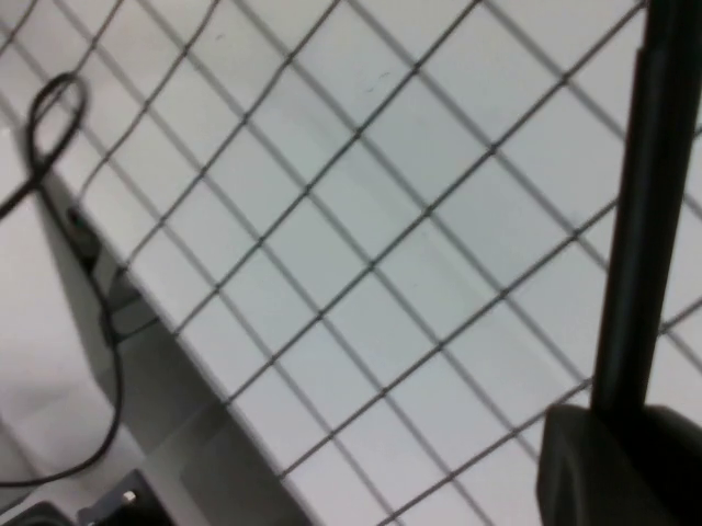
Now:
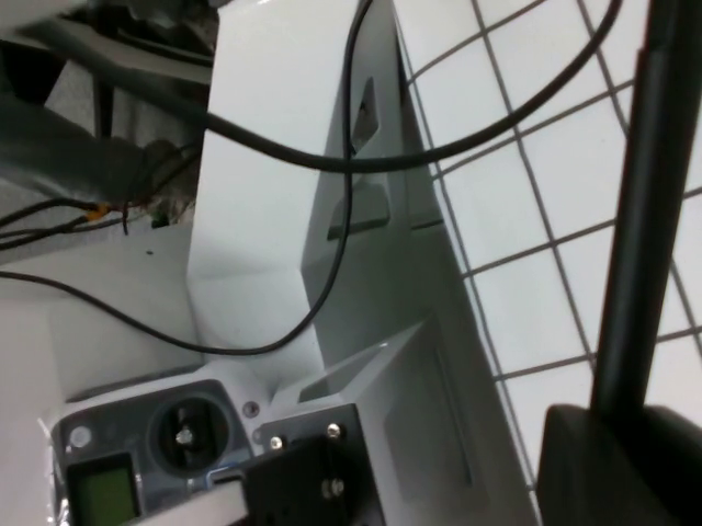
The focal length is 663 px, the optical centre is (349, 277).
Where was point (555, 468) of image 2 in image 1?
on the gripper
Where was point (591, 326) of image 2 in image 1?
[321, 274]
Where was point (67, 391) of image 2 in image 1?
out of view
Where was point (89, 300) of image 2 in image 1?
out of view
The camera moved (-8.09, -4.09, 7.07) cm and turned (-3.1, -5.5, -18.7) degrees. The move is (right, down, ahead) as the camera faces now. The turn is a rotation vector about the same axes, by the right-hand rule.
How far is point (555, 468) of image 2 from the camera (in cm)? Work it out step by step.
In image 1: it moves with the camera, so can't triangulate
Estimated depth ≈ 10.9 cm
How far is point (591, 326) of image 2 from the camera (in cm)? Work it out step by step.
In image 1: (321, 274)
Lens distortion: small
With the camera's turn undone = (321, 274) rotated by (3.1, 5.5, 18.7) degrees = (392, 240)
Disparity in x = 392 - 591 = -199 px
Pixels from centre = 392 - 349 = 43 px
Depth = (focal length · move right - pixels from centre · move ahead) / disparity = (663 · (-8.09) - 43 · 7.07) / (-199) = (-5363.67 - 304.01) / (-199) = -5667.68 / (-199) = 28.5 cm
